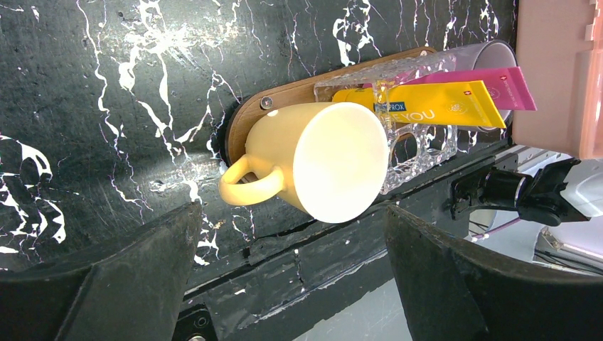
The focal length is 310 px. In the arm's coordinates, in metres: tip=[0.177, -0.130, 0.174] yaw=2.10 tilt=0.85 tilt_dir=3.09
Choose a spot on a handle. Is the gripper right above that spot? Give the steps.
Handle: at (242, 195)
Where the gripper would land: (256, 191)
Offset right in the image ≈ -0.008 m
Offset up in the image ≈ -0.001 m
Image right, in the arm's axes = (cos(yaw), sin(yaw)) = (cos(2.10), sin(2.10)) = (-0.505, 0.863)
Image up, in the arm's axes = (-sin(yaw), cos(yaw)) = (-0.863, -0.505)
Move = offset right · image right + offset up · image up = -0.008 · (-0.505, 0.863) + (-0.001) · (-0.863, -0.505) = (0.005, -0.006) m
Goal = tip + move = (0.177, -0.130) + (0.005, -0.006) = (0.182, -0.136) m
Distance to move = √(0.005² + (-0.006)²) = 0.008 m
Lined up (within 0.02 m)? 0.008 < 0.02, so yes
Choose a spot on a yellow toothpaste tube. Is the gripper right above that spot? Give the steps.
Yellow toothpaste tube: at (434, 103)
Where the gripper would land: (256, 191)
Offset right in the image ≈ 0.120 m
Offset up in the image ≈ 0.053 m
Image right, in the arm's axes = (cos(yaw), sin(yaw)) = (cos(2.10), sin(2.10)) = (-0.505, 0.863)
Image up, in the arm's axes = (-sin(yaw), cos(yaw)) = (-0.863, -0.505)
Move = offset right · image right + offset up · image up = 0.120 · (-0.505, 0.863) + 0.053 · (-0.863, -0.505) = (-0.106, 0.077) m
Goal = tip + move = (0.177, -0.130) + (-0.106, 0.077) = (0.071, -0.053) m
Distance to move = √((-0.106)² + 0.077²) = 0.131 m
Lined up (within 0.02 m)? 0.131 ≥ 0.02, so no
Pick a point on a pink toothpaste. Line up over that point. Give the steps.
Pink toothpaste: at (503, 79)
Where the gripper would land: (256, 191)
Offset right in the image ≈ 0.160 m
Offset up in the image ≈ 0.069 m
Image right, in the arm's axes = (cos(yaw), sin(yaw)) = (cos(2.10), sin(2.10)) = (-0.505, 0.863)
Image up, in the arm's axes = (-sin(yaw), cos(yaw)) = (-0.863, -0.505)
Move = offset right · image right + offset up · image up = 0.160 · (-0.505, 0.863) + 0.069 · (-0.863, -0.505) = (-0.140, 0.103) m
Goal = tip + move = (0.177, -0.130) + (-0.140, 0.103) = (0.037, -0.027) m
Distance to move = √((-0.140)² + 0.103²) = 0.174 m
Lined up to begin with (within 0.02 m)? 0.174 ≥ 0.02, so no
